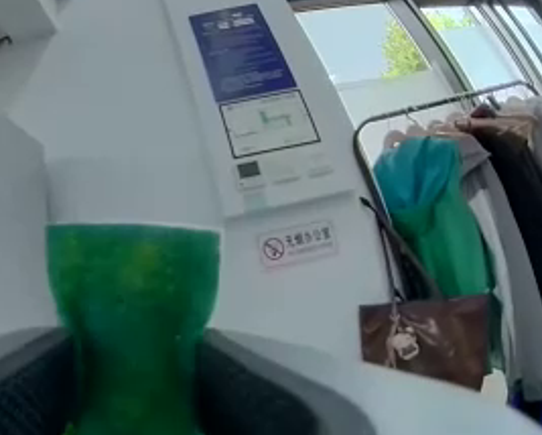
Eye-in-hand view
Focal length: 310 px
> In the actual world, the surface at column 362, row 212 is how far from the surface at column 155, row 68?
around 0.912 m
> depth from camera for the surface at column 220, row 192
around 0.956 m
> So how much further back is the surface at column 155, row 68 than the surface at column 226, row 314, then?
around 0.139 m
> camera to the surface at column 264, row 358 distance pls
around 0.091 m
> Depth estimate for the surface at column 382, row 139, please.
around 1.129 m
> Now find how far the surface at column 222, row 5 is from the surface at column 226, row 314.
around 1.224 m
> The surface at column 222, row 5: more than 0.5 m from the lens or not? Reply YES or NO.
YES
